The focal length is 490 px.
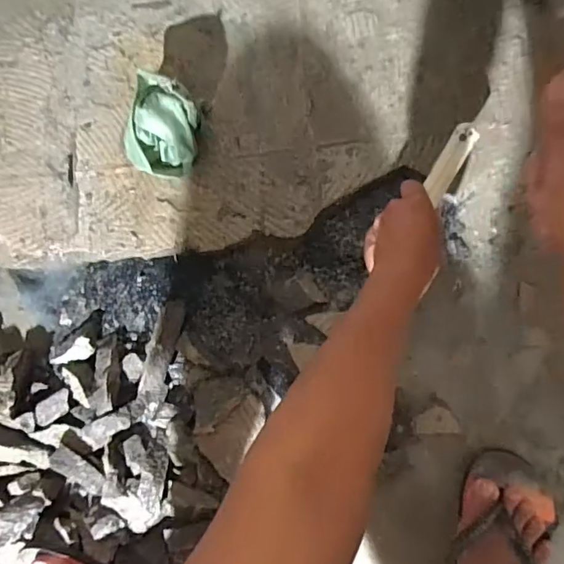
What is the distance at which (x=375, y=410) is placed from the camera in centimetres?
32.1

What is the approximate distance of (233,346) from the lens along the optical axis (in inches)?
24.82

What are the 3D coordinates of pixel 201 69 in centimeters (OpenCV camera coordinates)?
(-10.3, -27.3, 62.5)

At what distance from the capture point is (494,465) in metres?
0.574

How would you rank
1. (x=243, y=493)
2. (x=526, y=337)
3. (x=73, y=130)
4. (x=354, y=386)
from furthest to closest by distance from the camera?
1. (x=73, y=130)
2. (x=526, y=337)
3. (x=354, y=386)
4. (x=243, y=493)

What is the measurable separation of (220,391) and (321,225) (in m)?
0.244

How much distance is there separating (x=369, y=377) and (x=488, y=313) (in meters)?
0.324

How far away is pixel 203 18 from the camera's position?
626 mm

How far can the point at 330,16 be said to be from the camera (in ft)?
1.968

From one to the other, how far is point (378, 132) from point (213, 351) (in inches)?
13.49

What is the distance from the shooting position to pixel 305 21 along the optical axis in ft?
1.984

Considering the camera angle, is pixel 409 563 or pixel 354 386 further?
pixel 409 563

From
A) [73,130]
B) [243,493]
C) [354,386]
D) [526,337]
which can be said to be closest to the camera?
[243,493]

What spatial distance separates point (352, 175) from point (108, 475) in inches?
18.71

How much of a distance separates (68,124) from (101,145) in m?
0.055

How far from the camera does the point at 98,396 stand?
60.2 centimetres

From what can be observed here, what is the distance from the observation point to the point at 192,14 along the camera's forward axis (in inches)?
24.75

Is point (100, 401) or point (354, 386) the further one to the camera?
point (100, 401)

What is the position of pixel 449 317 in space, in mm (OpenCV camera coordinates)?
(205, 43, 596)

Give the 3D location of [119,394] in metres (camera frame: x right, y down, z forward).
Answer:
(-0.209, 0.146, 0.628)

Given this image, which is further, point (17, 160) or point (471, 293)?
point (17, 160)

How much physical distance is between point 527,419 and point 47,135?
0.703 meters

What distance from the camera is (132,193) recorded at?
24.75 inches
